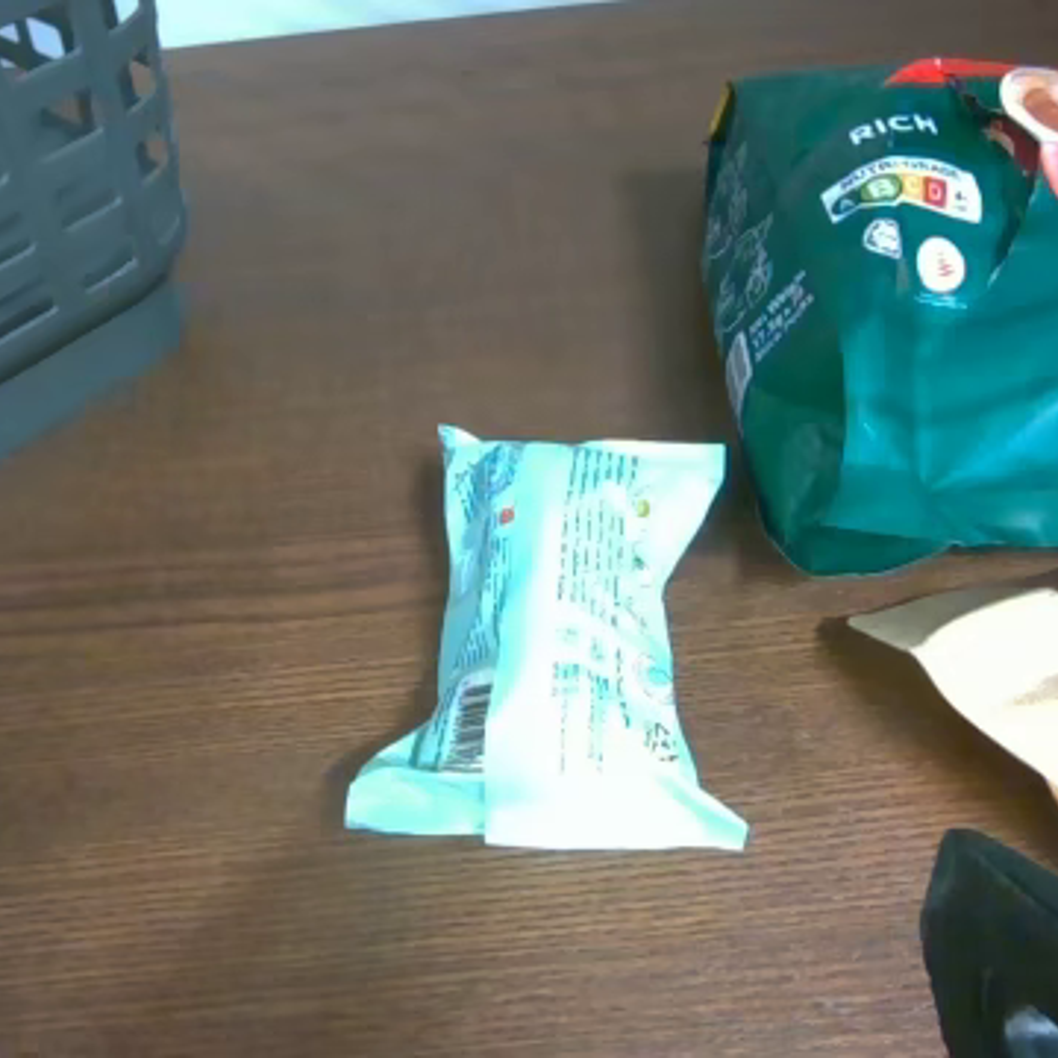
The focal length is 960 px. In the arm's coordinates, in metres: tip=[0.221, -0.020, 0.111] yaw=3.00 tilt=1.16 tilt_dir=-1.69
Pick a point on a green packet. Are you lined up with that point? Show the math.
Green packet: pixel (1053, 268)
Spot straight below the gripper: below the picture
Gap right in the picture ~ 0.154 m
Gap up in the picture ~ 0.182 m
Picture right, in the arm's axes = (cos(yaw), sin(yaw)) = (cos(3.00), sin(3.00)) = (-0.990, 0.141)
Picture up, in the arm's axes = (-sin(yaw), cos(yaw)) = (-0.141, -0.990)
Move = gap right * picture right + gap up * picture up = 0.154 * (-0.990, 0.141) + 0.182 * (-0.141, -0.990) = (-0.178, -0.158) m
New position = tip + move = (0.221, -0.020) + (-0.178, -0.158) = (0.043, -0.178) m
Length of the move = sqrt((-0.178)**2 + (-0.158)**2) = 0.238 m
Lined up (within 0.02 m)? 0.238 >= 0.02, so no
